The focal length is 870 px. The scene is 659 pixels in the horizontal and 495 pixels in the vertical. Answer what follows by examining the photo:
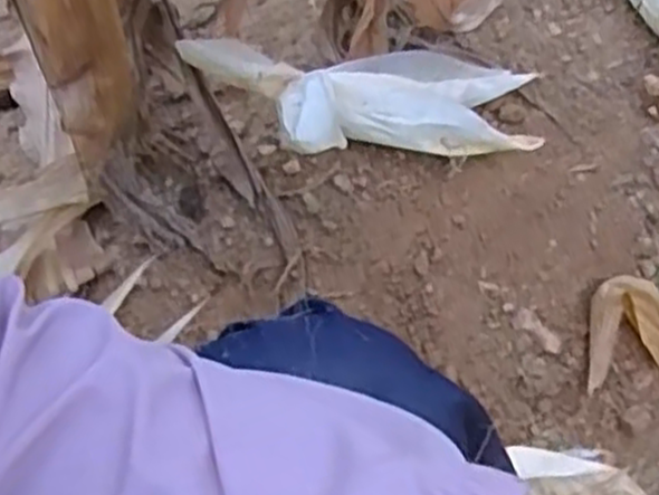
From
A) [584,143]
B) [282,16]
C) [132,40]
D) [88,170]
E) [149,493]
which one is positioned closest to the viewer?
[149,493]

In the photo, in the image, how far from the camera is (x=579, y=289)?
30.43 inches

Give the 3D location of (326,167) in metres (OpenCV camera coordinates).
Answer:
(-0.002, -0.073, 0.775)

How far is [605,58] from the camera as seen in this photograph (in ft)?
2.779

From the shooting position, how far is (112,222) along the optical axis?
78.1 cm

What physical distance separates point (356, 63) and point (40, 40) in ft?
1.164

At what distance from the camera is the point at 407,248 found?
0.758 m

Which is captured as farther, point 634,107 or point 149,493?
point 634,107

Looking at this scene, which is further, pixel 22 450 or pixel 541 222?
pixel 541 222

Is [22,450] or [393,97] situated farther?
[393,97]

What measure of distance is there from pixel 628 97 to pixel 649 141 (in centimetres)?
5.0

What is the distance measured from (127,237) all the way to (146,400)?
1.771 ft

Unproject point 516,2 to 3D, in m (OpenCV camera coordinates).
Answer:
(0.193, -0.252, 0.866)

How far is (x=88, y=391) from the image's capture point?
0.872 ft

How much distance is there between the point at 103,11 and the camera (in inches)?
19.55

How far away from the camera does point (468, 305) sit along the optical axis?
0.764 m

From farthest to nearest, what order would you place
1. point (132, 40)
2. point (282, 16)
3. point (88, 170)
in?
point (282, 16) > point (132, 40) > point (88, 170)

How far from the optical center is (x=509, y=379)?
0.763 m

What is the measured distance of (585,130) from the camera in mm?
819

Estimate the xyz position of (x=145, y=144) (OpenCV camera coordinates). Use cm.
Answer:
(-16.1, -9.1, 76.9)

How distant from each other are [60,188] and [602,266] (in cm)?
46.8

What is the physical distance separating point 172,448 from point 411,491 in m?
0.071

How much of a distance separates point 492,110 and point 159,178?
12.53 inches
